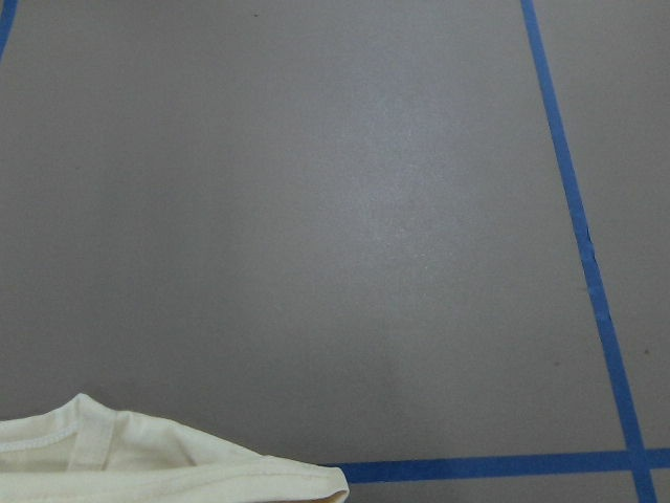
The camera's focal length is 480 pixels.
Less than 20 centimeters between the lens and the surface at (84, 278)?
=> No
What distance is the surface at (478, 313) from the camera at? In centimeters, please. No need to be exact. Digits only.
=> 29
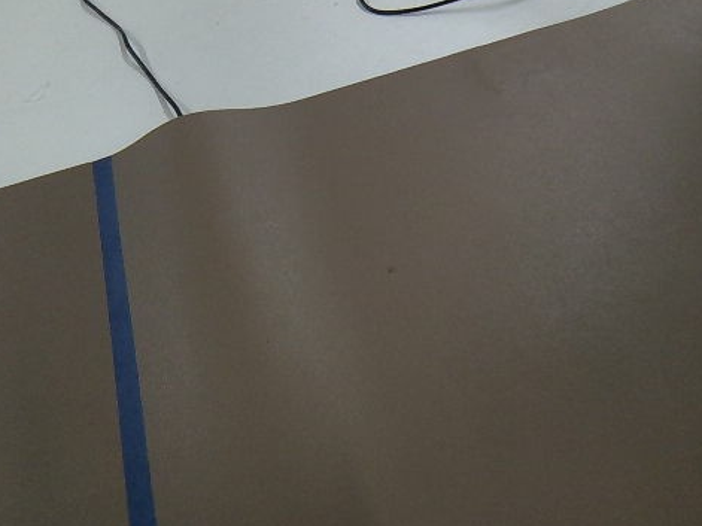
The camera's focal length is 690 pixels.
Less than 60 centimeters between the lens and the surface at (21, 449)?
=> Yes
What distance is the surface at (330, 338) from the camera at? In centimeters, please. No need to be exact. Digits only.
=> 29
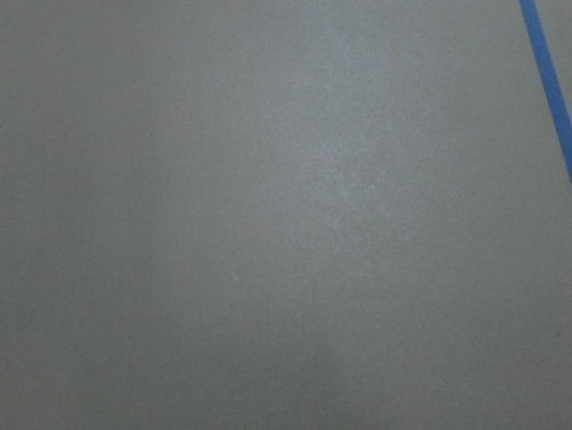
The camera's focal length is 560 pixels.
Less than 70 centimeters between the lens and the surface at (204, 0)?
=> Yes
What distance is the surface at (352, 150) from the camera at? In centimeters, please. No need to be exact. Digits only.
=> 32
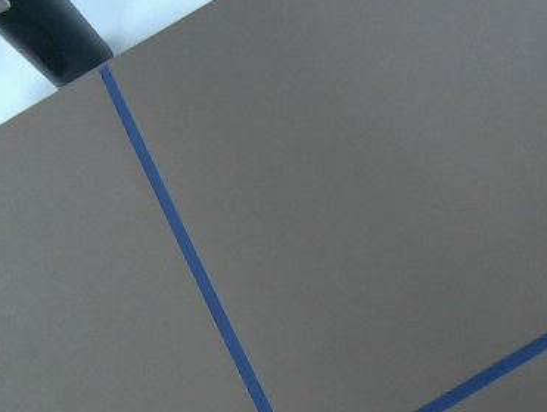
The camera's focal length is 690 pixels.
Less than 80 centimeters between the lens and the surface at (260, 303)?
=> Yes
What distance is the surface at (310, 268) from the camera at? In centimeters, please. No need to be exact. Digits only.
=> 53
